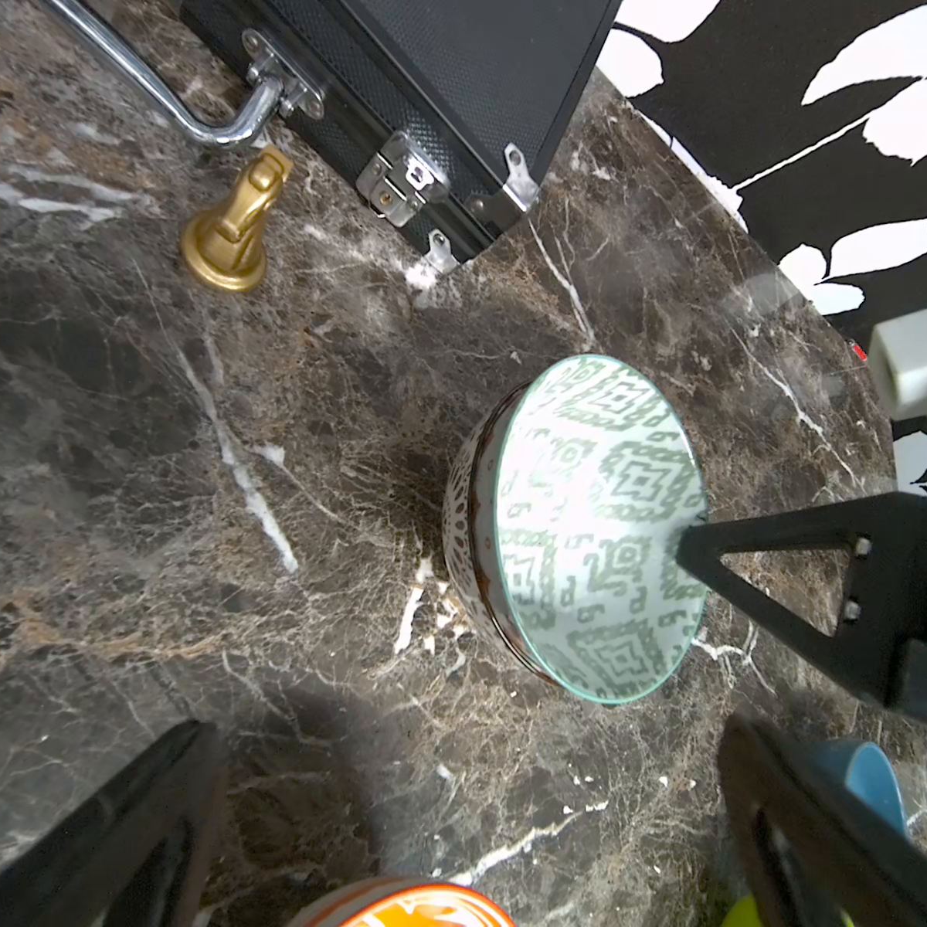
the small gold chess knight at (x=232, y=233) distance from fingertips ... 0.15 m
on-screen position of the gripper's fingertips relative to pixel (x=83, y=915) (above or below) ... above
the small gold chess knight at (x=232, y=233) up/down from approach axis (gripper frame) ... up: 0.07 m
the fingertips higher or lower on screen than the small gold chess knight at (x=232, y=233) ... lower
